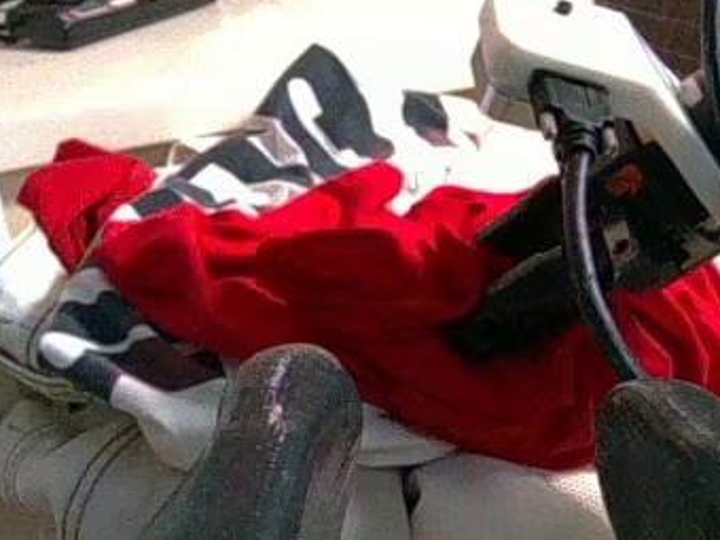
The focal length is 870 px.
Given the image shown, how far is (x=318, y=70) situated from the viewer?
1.599ft

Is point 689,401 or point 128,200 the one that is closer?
point 689,401

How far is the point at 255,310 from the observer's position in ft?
1.00

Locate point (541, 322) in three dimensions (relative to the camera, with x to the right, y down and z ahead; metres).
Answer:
(0.062, 0.018, 0.293)

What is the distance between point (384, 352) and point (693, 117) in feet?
0.41

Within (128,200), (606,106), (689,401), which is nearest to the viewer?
(689,401)

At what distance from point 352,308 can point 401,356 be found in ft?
0.08

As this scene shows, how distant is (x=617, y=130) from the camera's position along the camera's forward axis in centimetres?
26.1

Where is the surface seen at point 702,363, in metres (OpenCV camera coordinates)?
(0.136, 0.037, 0.336)

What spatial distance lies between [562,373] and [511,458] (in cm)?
3.5

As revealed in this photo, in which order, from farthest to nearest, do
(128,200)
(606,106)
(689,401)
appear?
(128,200)
(606,106)
(689,401)

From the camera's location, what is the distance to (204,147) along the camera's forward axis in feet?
1.44

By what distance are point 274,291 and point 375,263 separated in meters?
0.04

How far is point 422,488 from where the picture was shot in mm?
277

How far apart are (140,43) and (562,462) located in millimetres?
575

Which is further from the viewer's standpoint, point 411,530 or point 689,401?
point 411,530

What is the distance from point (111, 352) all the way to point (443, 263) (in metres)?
0.12

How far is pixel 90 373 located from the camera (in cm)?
30.3

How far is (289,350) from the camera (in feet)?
0.33

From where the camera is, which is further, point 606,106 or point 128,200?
point 128,200

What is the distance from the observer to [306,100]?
0.47 meters

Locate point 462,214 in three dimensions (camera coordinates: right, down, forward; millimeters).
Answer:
(41, -21, 340)

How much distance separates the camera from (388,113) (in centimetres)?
49.9
